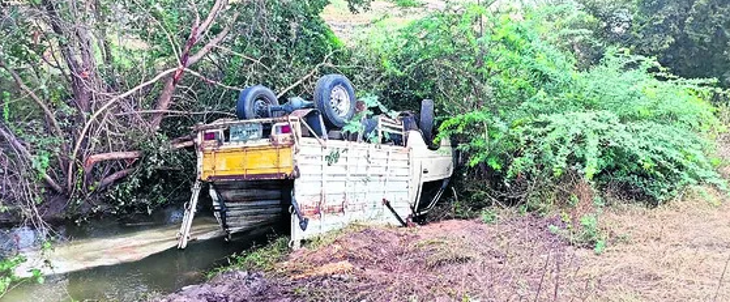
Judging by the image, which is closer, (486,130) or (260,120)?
(260,120)

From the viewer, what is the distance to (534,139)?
925 centimetres

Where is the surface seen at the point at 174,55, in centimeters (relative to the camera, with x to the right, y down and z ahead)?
(-391, -195, 1145)

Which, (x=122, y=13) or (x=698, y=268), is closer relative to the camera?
(x=698, y=268)

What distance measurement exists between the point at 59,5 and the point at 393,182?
608 cm

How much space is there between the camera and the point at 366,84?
12.5 meters

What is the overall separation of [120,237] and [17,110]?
2.91 meters

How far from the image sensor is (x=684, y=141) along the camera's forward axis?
9108mm

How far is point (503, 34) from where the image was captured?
10.3 m

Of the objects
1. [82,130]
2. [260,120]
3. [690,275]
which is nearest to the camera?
[690,275]

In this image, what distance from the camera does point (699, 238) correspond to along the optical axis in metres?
6.91

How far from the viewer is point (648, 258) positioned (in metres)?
6.21

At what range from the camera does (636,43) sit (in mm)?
16101

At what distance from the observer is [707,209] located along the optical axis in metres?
8.48

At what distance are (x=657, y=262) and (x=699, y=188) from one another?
3.54 metres

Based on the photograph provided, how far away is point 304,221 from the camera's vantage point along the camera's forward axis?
800 cm

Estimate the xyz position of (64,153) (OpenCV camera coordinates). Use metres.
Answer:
(-5.14, 0.05, 9.55)

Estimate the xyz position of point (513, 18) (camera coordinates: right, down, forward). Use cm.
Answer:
(294, -261, 1096)

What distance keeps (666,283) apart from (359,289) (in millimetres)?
3011

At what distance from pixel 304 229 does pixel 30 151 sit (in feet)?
13.1

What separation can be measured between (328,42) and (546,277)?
8527 millimetres

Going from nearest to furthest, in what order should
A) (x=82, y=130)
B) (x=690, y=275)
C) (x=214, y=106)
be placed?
(x=690, y=275)
(x=82, y=130)
(x=214, y=106)

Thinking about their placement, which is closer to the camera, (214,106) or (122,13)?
(122,13)
